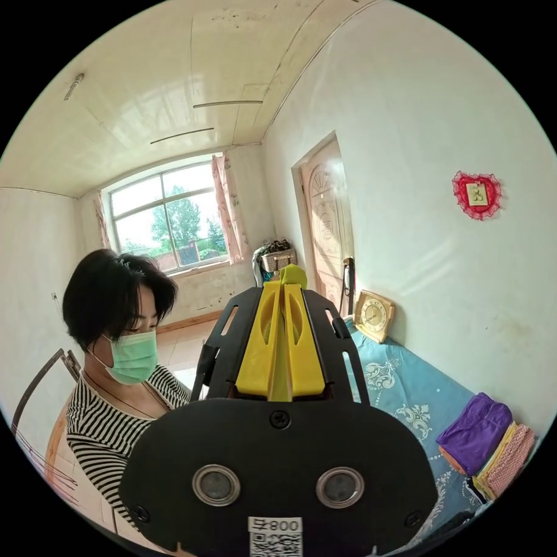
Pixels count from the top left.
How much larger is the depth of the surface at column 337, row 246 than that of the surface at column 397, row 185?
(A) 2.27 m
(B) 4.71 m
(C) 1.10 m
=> (C) 1.10 m
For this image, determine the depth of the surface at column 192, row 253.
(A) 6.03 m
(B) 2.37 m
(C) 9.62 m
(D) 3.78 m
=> (D) 3.78 m
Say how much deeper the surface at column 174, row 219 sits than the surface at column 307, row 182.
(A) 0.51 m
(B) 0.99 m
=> (B) 0.99 m
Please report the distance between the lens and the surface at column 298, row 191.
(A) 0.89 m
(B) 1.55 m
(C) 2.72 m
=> (C) 2.72 m
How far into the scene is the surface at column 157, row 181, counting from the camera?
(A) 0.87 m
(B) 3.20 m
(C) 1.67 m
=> (B) 3.20 m
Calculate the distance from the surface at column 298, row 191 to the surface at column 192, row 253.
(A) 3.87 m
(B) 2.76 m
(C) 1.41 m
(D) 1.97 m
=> (B) 2.76 m
